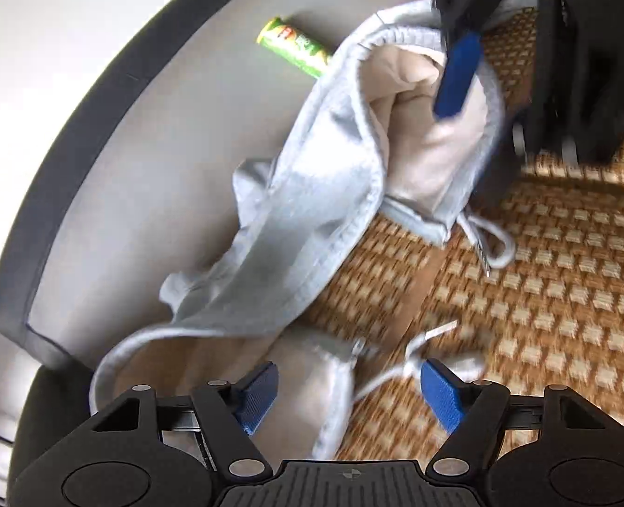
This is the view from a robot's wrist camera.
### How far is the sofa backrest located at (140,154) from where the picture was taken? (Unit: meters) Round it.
approx. 0.59 m

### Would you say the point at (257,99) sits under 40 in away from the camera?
yep

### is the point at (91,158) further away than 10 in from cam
yep

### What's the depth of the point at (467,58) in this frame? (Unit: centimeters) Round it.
approx. 16 cm

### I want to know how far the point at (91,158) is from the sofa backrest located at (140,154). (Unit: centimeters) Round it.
approx. 11 cm

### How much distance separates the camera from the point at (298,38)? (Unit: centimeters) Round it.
approx. 60 cm

